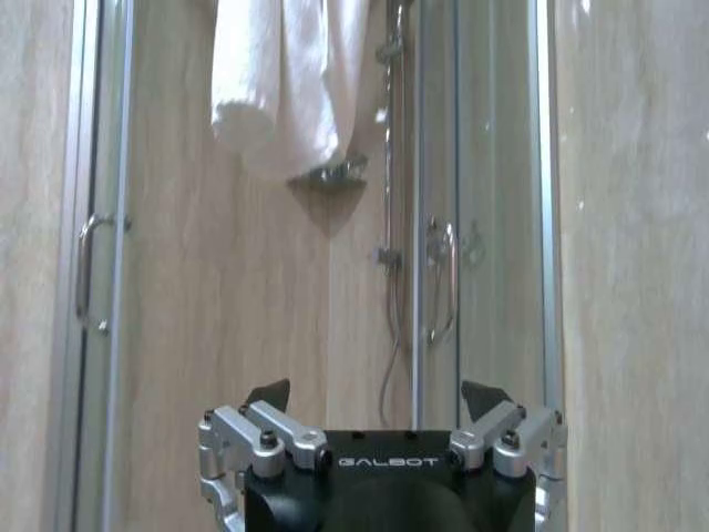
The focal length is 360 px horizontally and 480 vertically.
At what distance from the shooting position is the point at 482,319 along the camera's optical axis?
3.128ft

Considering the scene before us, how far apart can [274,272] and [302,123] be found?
0.926m

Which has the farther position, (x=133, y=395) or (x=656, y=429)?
(x=133, y=395)

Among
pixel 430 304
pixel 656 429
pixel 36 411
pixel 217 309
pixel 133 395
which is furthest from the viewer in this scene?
pixel 217 309

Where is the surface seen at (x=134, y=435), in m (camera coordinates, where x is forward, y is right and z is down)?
(1.005, -0.626, 0.342)

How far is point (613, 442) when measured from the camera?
0.725 metres

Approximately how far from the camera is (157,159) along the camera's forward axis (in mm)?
1064

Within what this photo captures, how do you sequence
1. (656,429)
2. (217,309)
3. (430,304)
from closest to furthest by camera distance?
1. (430,304)
2. (656,429)
3. (217,309)

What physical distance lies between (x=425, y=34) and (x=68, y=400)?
0.992 meters

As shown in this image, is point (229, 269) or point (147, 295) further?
point (229, 269)

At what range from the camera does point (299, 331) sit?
1361mm

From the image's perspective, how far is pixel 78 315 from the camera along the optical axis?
0.582 metres

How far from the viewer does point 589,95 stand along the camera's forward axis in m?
0.790

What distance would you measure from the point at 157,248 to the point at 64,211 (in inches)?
8.83

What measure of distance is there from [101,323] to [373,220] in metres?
0.869

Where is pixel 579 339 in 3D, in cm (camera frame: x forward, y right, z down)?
(77.9, 48.3, 11.0)

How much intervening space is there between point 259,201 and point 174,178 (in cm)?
28.2

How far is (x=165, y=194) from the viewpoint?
107.5 cm

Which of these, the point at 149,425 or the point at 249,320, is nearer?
the point at 149,425

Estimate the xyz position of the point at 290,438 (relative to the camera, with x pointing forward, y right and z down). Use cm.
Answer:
(13.3, -2.5, 4.6)

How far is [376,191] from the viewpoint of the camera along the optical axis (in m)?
1.295

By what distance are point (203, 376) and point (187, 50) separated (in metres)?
0.771

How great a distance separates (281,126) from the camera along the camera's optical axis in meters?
0.426
